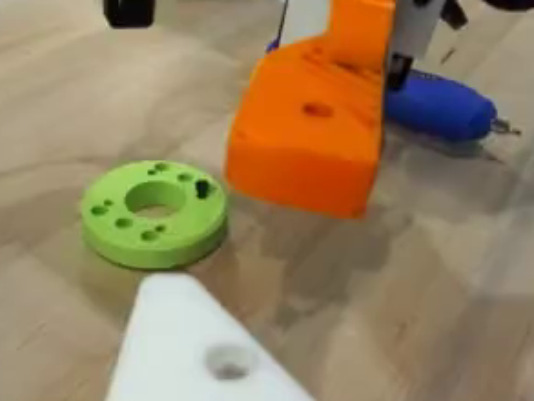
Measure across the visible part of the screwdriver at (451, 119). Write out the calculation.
Actual size ~ 4.7 cm
Edge pixels: (444, 141), (463, 84)
Size in the image = sqrt((463 - 444)**2 + (141 - 84)**2) = 60 px
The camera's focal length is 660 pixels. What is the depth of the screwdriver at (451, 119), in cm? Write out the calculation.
Depth = focal length * actual size / size in the image = 660 * 4.7 / 60 = 51.7 cm
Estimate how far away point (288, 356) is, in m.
0.353
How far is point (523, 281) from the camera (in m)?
0.420
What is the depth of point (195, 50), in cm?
62.4
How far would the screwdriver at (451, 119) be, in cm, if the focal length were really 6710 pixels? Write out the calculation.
Depth = focal length * actual size / size in the image = 6710 * 4.7 / 60 = 525.6 cm
